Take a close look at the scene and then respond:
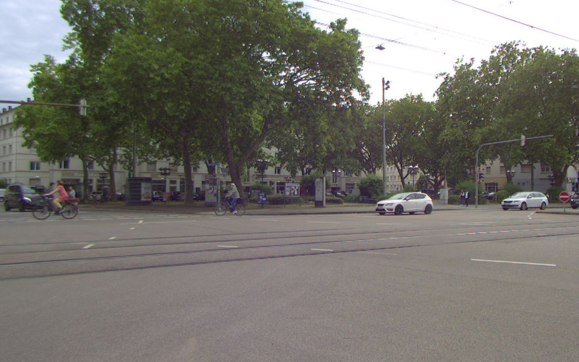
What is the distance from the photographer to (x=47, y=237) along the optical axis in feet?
37.4

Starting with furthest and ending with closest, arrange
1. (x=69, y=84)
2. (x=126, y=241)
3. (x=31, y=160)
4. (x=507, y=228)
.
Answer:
1. (x=31, y=160)
2. (x=69, y=84)
3. (x=507, y=228)
4. (x=126, y=241)

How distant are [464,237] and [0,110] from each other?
9613cm

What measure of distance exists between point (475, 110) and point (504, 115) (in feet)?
17.1

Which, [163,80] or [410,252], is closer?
[410,252]

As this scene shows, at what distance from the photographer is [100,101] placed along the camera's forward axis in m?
35.2

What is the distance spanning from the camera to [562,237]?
10.3 m

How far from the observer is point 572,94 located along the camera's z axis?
162 ft

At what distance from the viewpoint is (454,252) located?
8251mm

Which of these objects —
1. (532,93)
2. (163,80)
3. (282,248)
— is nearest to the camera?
(282,248)

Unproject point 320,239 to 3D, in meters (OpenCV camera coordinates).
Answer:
(0.82, 1.43, 10.39)

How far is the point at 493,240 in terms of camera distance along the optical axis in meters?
9.88

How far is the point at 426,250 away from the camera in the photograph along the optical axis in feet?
27.8

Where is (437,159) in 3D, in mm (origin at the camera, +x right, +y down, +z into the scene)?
(25957, -3636, 69428)

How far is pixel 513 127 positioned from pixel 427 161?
20507mm

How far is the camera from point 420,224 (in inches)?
566

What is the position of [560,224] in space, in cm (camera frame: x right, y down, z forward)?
(984, 153, 1401)

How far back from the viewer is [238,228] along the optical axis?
1355cm

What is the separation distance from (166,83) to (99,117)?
1582 cm

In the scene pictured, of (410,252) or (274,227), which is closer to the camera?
(410,252)

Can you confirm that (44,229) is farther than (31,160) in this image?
No

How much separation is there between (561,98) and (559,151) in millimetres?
6257

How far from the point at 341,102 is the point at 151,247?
26056 mm
